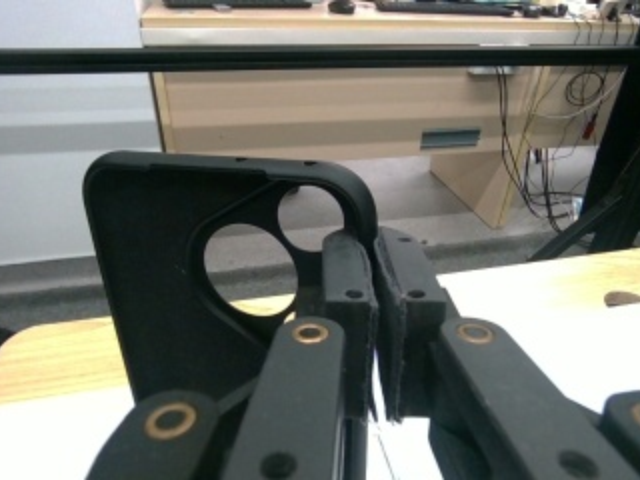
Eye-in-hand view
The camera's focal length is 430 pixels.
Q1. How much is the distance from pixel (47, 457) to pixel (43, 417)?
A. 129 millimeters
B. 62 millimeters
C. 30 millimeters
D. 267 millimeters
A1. C

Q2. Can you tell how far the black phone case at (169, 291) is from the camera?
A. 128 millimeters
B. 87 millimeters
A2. A

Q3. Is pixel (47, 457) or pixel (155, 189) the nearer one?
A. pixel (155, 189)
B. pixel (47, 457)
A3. A

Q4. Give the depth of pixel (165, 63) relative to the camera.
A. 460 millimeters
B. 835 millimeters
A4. B

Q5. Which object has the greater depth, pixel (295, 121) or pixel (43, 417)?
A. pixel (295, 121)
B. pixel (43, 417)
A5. A

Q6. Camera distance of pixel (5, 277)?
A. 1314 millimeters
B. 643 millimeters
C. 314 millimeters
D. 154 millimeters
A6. A

